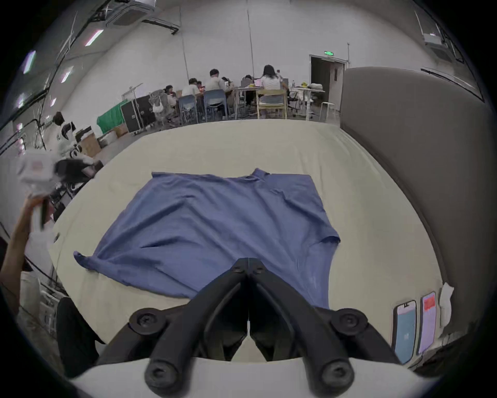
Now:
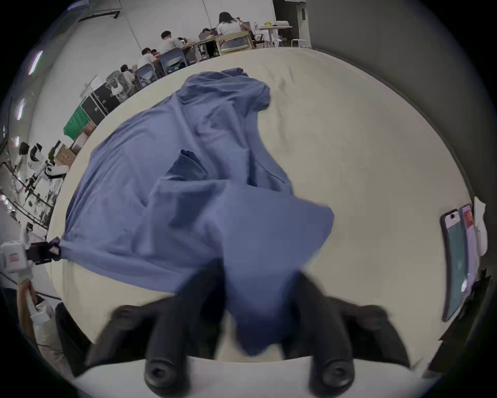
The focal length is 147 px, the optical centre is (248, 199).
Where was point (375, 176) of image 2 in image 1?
[351, 282]
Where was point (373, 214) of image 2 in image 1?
[342, 303]
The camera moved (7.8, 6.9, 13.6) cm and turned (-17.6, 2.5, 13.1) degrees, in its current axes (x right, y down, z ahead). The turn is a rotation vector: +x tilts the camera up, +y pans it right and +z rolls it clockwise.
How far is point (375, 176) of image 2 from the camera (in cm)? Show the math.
Match in image 1: (351, 282)
Lens distortion: too large to triangulate
Depth ≈ 12.7 cm
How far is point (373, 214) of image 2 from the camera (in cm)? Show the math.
Match in image 1: (342, 303)
Lens distortion: too large to triangulate
Depth ≈ 11.0 cm
